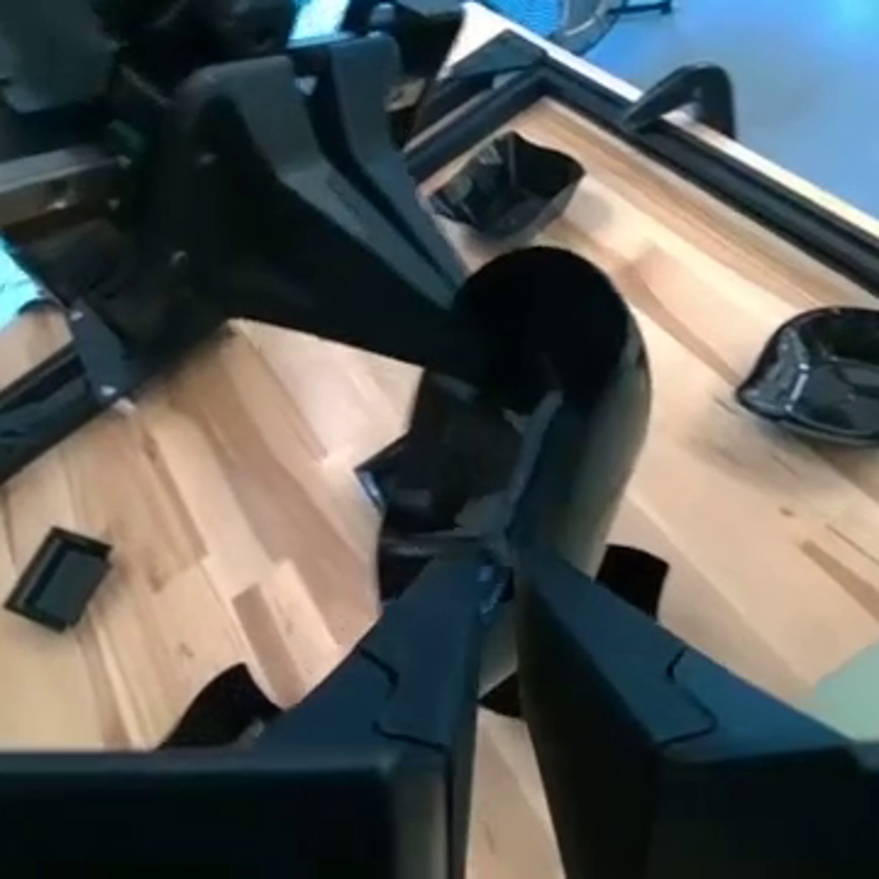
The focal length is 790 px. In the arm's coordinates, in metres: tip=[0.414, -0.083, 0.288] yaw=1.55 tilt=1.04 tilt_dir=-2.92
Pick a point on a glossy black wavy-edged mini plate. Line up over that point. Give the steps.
Glossy black wavy-edged mini plate: pixel (858, 367)
Going straight down, the gripper lands at: (718, 867)
Gap right in the image ≈ 0.117 m
Gap up in the image ≈ 0.224 m
Image right, in the arm's axes = (cos(yaw), sin(yaw)) = (cos(1.55), sin(1.55)) = (0.021, 1.000)
Image up, in the arm's axes = (-sin(yaw), cos(yaw)) = (-1.000, 0.021)
Move = gap right × image right + gap up × image up = 0.117 × (0.021, 1.000) + 0.224 × (-1.000, 0.021) = (-0.222, 0.122) m
New position = tip + move = (0.414, -0.083) + (-0.222, 0.122) = (0.192, 0.039) m
Distance to move = √((-0.222)² + 0.122²) = 0.253 m
Already lined up (within 0.02 m)? 0.253 ≥ 0.02, so no
